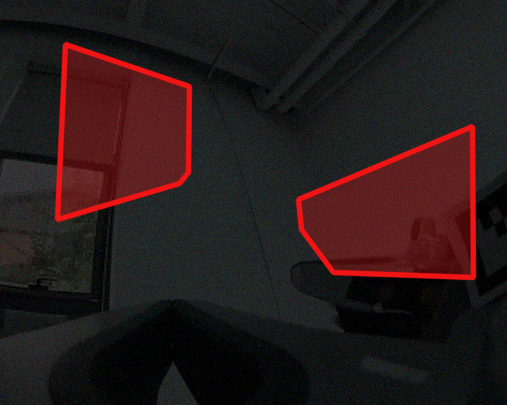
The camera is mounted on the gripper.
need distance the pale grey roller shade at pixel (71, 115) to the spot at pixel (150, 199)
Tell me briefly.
Roughly 0.80 m.
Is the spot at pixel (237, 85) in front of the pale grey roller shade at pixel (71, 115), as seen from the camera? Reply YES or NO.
NO
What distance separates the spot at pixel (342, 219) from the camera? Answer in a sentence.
That's 1.70 m.
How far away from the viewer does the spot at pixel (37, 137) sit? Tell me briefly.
0.73 m from the camera.
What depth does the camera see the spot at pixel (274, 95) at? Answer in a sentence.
It's roughly 1.75 m from the lens.
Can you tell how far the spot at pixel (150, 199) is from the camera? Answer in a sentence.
It's 0.87 m away.
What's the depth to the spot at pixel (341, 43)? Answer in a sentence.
The camera is 1.47 m from the spot at pixel (341, 43).
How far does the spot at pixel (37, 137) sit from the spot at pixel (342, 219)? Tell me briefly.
Roughly 2.12 m.
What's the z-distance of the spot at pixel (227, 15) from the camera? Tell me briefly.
1.31 m, roughly.
